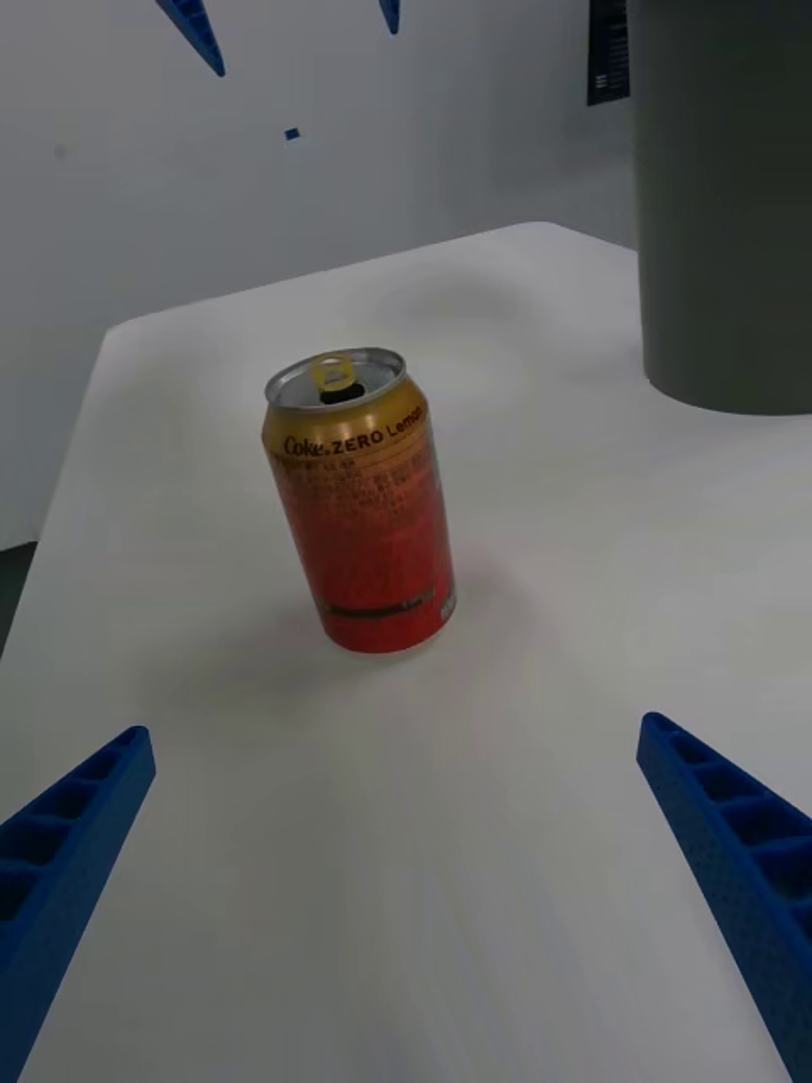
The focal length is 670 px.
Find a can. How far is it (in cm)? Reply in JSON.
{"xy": [354, 461], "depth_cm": 23.5}
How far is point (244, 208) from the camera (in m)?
1.362
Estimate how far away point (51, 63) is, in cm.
116.2
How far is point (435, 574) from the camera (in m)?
0.282
